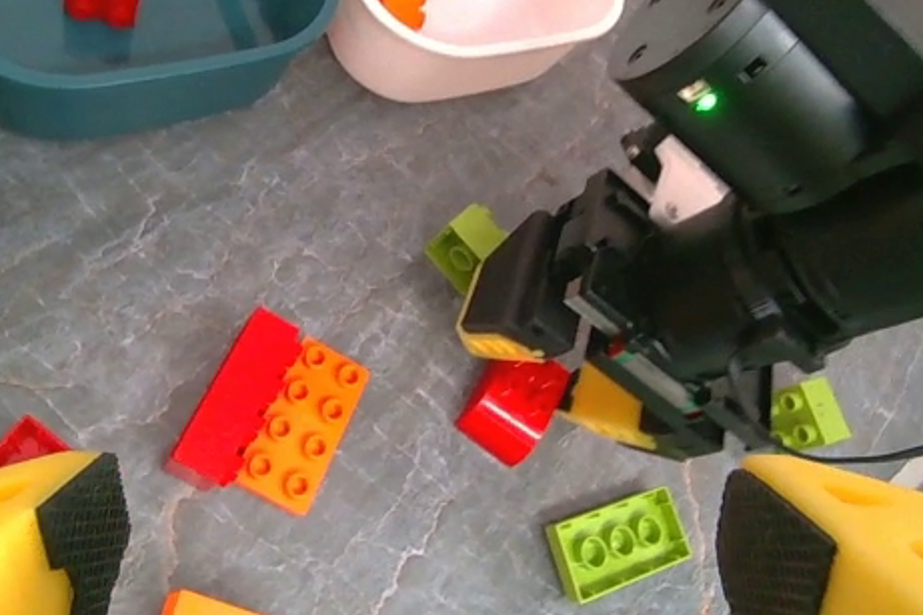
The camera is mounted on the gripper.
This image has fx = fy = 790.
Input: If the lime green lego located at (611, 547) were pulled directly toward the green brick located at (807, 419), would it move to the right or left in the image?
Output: Right
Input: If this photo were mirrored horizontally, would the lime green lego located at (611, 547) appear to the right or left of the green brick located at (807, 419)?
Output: Right
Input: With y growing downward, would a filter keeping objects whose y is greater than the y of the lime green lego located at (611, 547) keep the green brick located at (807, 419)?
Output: No
